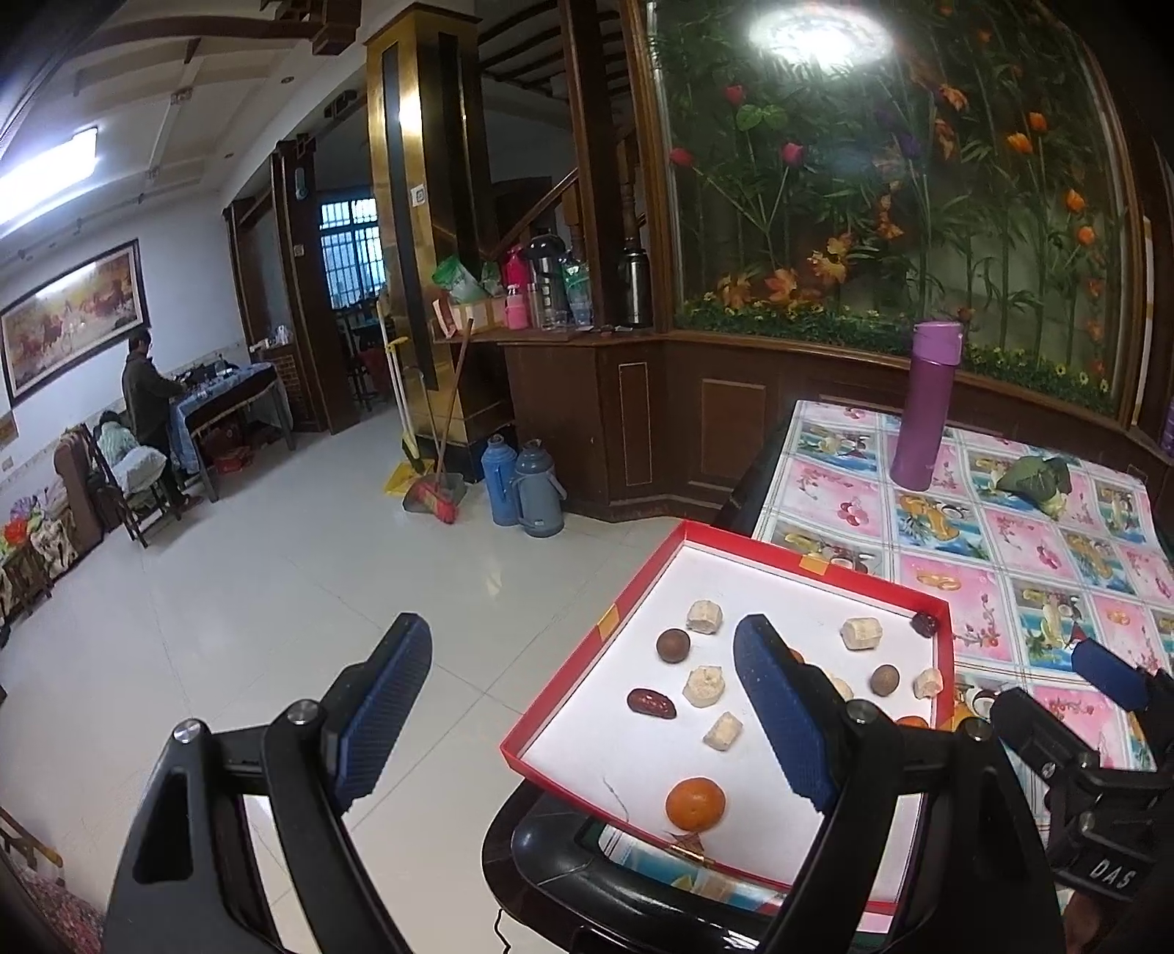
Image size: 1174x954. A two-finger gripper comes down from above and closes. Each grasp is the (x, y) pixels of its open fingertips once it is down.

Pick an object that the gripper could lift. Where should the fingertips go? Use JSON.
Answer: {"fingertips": [[829, 624], [885, 654]]}

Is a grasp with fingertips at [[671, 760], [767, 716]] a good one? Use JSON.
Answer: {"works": true}

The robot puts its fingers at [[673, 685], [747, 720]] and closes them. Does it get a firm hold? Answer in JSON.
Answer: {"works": false, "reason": "slips"}

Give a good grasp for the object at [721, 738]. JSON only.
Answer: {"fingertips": [[695, 721], [745, 751]]}

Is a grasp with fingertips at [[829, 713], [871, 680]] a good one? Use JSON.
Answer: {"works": false, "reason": "finger_hits_object"}

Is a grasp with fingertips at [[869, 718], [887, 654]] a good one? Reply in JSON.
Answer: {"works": true}

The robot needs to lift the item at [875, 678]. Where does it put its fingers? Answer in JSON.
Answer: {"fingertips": [[864, 673], [899, 696]]}

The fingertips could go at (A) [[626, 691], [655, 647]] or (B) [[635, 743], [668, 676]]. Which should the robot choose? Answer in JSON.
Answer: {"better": "B", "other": "finger_hits_object"}

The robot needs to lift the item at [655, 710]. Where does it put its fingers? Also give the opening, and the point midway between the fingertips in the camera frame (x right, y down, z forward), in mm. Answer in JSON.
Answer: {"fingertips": [[645, 730], [658, 687]], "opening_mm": 36, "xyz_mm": [45, 138, 270]}

